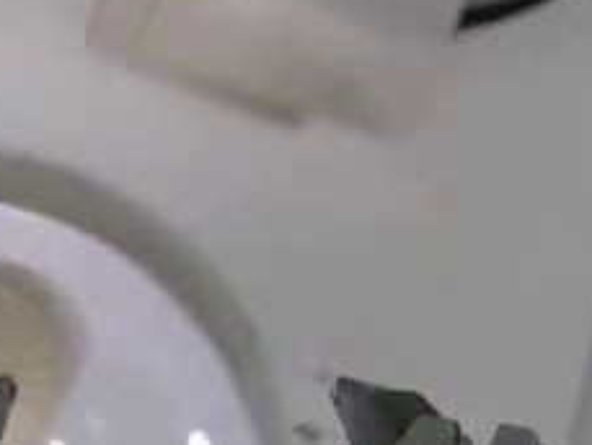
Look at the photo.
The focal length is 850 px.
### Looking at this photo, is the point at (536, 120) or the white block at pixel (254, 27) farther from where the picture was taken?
The point at (536, 120).

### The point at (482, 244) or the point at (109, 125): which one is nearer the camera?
The point at (109, 125).

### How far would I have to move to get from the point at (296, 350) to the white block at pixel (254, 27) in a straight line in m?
0.204 m.

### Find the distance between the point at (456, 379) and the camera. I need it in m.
0.459 m.

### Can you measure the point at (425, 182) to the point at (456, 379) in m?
0.102 m.

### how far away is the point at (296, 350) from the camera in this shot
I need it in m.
0.427 m.

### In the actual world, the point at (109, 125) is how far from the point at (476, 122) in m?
0.193 m.

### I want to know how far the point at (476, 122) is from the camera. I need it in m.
0.463 m.

